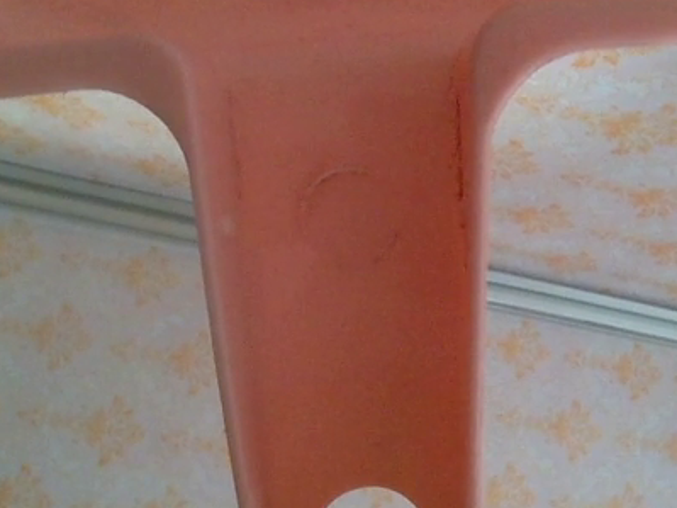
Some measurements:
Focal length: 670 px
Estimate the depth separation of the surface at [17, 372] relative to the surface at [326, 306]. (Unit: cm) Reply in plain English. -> Around 51.6 centimetres deeper.
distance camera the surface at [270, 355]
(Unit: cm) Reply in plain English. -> It's about 6.9 centimetres away.
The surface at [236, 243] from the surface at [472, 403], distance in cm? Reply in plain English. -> I'd say 2.8 centimetres.
